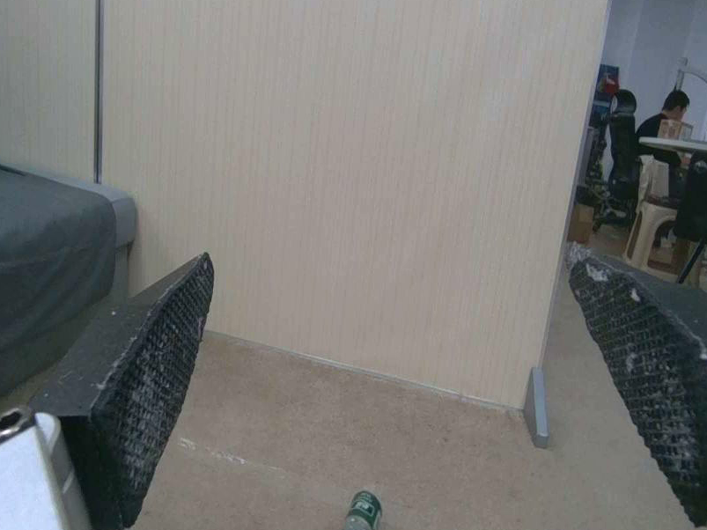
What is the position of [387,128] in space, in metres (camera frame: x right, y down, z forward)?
(0.076, -0.223, 0.937)

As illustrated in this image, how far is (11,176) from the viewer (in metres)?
1.037

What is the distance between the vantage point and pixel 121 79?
3.428 ft

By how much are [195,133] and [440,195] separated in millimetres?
603

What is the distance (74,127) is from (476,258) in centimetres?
104.9

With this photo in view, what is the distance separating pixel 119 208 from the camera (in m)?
1.083

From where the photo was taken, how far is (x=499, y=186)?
92.3 centimetres

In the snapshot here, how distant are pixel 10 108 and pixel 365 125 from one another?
95.6cm

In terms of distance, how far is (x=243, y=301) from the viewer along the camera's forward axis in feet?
3.796

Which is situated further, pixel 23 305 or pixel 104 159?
pixel 104 159

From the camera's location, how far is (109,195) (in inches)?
42.52

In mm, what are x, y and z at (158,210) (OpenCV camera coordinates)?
(-516, -107, 1135)

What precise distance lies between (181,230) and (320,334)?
0.422m

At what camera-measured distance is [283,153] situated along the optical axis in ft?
3.315

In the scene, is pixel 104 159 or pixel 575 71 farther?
pixel 104 159

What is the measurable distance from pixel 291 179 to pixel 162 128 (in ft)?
1.134

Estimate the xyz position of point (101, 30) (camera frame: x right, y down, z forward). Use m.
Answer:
(-0.606, -0.424, 1.021)

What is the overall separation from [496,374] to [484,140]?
17.34 inches

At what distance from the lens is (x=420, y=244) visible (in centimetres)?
100.3

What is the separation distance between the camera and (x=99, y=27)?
3.345ft
